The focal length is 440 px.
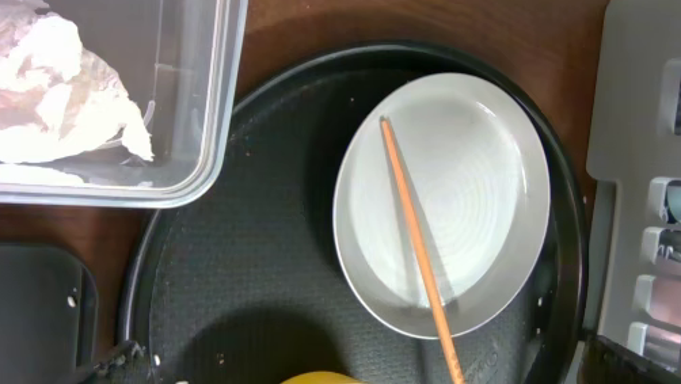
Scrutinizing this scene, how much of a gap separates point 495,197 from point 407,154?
9.0 cm

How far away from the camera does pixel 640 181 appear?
35.0 cm

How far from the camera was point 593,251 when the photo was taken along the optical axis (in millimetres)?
384

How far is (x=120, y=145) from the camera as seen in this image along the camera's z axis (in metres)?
0.227

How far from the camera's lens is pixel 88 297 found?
0.242m

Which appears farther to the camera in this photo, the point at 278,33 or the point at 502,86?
the point at 502,86

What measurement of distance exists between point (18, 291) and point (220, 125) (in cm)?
15.6

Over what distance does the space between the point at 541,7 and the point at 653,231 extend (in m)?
0.209

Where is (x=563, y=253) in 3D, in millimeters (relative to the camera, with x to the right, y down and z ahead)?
(201, 55, 381)

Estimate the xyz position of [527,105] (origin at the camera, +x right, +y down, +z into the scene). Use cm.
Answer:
(14.6, -6.8, 33.7)

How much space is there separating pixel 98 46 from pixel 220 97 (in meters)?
0.121

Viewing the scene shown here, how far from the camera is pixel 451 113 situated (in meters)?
0.326

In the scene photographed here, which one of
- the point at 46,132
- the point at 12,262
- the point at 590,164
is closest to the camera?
the point at 46,132

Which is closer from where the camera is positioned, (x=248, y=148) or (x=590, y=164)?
(x=248, y=148)

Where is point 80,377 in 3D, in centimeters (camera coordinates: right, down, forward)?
(-4.4, 3.2, 7.6)

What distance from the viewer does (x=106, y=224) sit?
24.7cm

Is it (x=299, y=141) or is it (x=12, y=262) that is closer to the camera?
(x=12, y=262)

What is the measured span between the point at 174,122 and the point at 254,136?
46mm

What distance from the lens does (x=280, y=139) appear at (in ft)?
0.925

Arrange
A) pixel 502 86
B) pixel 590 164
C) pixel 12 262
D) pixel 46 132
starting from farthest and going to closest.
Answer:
pixel 590 164 → pixel 502 86 → pixel 12 262 → pixel 46 132

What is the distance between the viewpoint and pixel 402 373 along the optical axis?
32.9 cm

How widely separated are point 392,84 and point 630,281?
258 millimetres

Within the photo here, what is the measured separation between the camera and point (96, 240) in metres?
0.246
